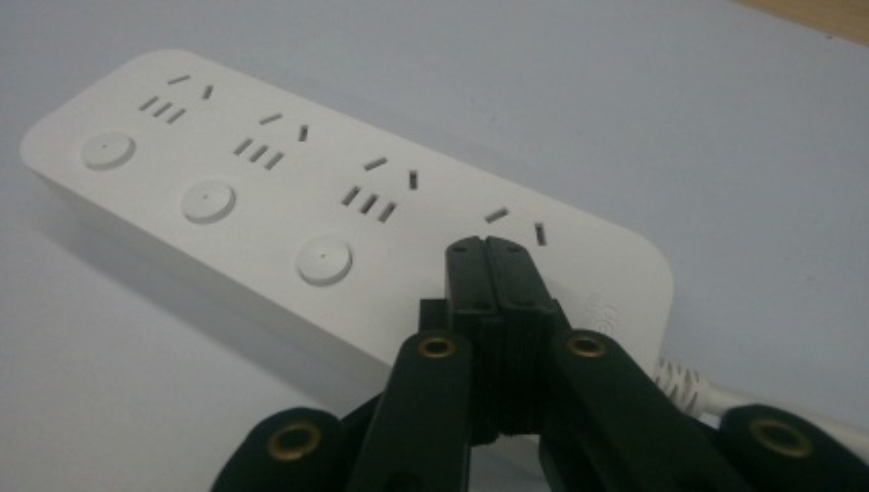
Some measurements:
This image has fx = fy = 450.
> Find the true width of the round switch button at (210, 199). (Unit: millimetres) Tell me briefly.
15 mm, roughly.
